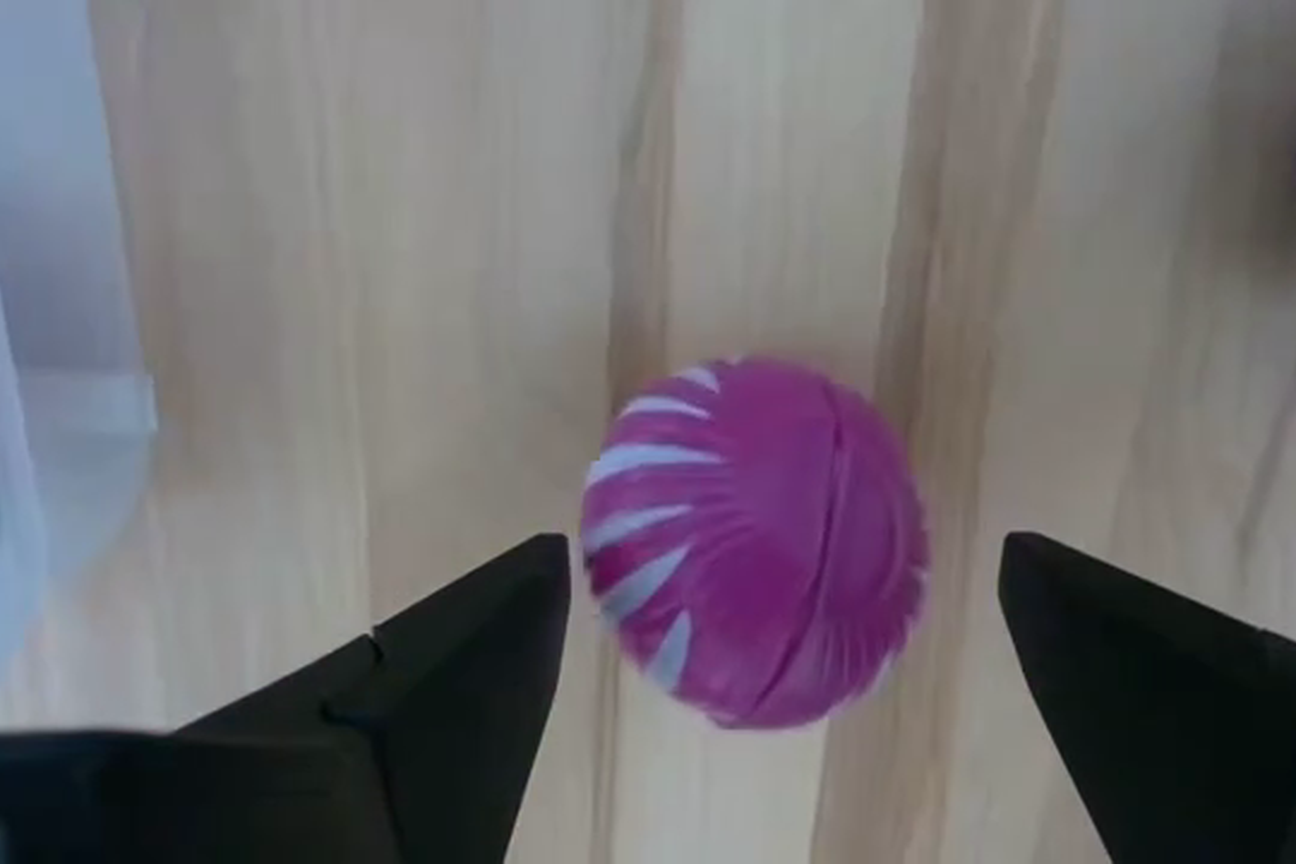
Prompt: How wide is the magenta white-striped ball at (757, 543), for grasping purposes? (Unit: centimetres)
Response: 4.8

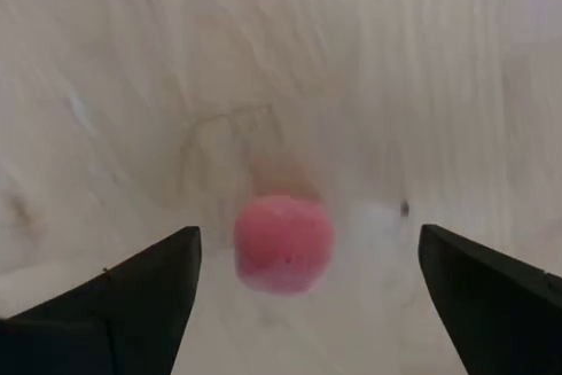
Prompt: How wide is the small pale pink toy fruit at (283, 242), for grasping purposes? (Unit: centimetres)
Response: 3.2

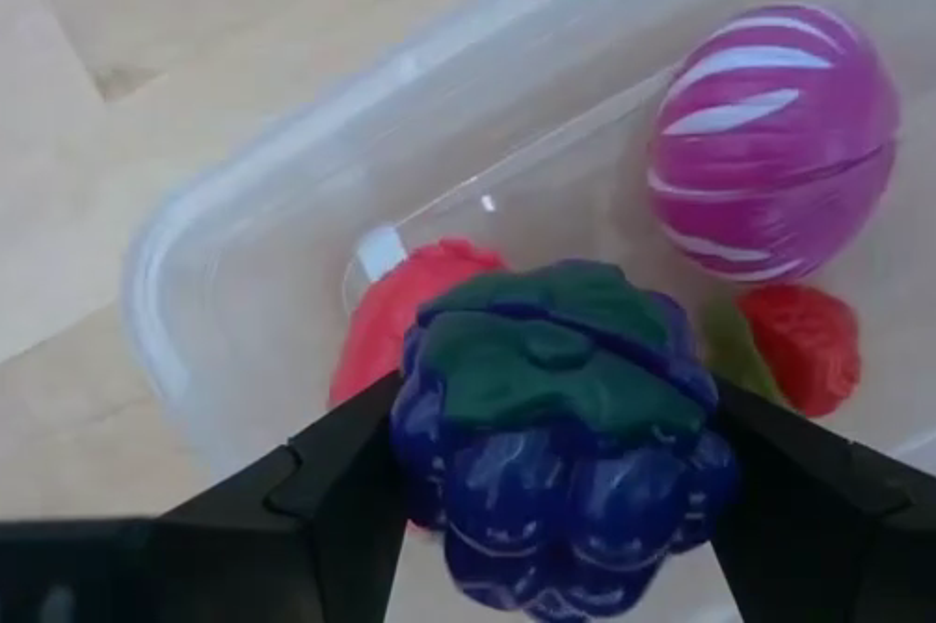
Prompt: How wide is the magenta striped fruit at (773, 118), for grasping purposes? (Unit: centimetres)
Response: 4.7

